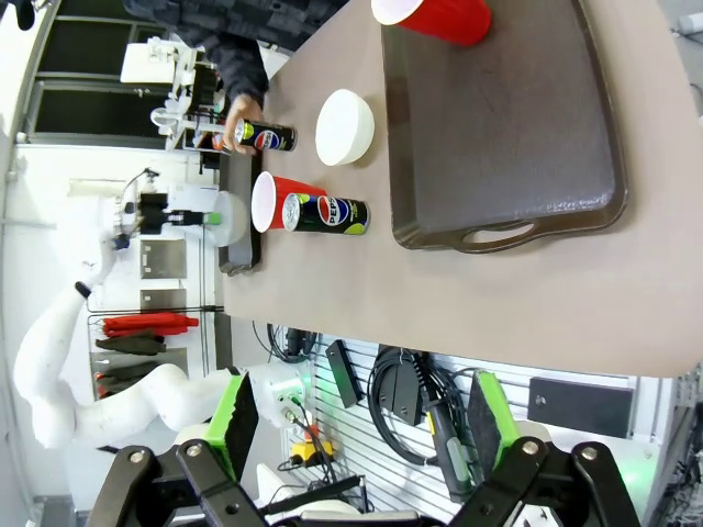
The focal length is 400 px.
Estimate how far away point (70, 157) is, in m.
2.922
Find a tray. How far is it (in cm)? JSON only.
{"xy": [503, 143], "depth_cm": 37.5}
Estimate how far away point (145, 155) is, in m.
3.344
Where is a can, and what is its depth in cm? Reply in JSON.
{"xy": [309, 213], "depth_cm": 51.1}
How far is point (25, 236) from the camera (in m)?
2.767
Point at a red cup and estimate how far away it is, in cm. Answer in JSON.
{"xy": [455, 21], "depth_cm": 34.3}
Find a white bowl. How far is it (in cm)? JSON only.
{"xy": [345, 121], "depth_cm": 53.3}
